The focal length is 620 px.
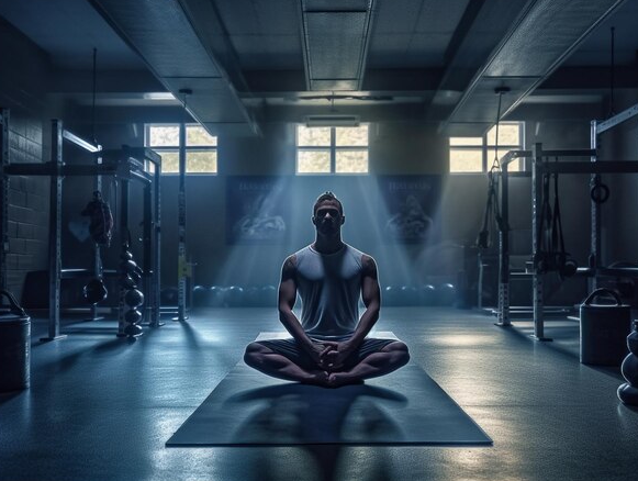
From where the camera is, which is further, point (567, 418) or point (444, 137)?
point (444, 137)

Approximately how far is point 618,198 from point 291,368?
8204 mm

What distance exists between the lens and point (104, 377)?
12.1ft

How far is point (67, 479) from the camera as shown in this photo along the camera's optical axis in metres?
1.88

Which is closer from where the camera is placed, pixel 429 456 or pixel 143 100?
pixel 429 456

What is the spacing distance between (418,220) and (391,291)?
1477 millimetres

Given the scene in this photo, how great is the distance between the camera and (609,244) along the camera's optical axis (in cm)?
993

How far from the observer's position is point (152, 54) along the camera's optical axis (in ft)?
19.5

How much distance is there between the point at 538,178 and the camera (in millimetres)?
5416

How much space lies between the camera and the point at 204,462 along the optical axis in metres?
2.01

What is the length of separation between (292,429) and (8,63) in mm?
6973

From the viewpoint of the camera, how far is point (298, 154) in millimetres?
10608

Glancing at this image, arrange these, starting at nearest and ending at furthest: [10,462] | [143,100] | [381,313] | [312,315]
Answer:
[10,462] → [312,315] → [381,313] → [143,100]

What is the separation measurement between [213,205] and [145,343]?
543 cm

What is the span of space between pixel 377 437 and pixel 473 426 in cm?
44

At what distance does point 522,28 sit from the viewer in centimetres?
517

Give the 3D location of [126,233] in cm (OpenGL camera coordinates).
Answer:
(-179, 7, -581)

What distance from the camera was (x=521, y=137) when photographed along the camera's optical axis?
10.3 metres

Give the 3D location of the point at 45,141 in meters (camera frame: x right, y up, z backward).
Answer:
(-3.88, 1.41, -8.85)

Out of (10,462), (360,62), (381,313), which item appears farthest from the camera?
(381,313)

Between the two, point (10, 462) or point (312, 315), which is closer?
point (10, 462)

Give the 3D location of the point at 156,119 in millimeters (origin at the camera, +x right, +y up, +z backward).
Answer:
(-2644, 1974, -10122)

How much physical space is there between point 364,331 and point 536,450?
114 centimetres
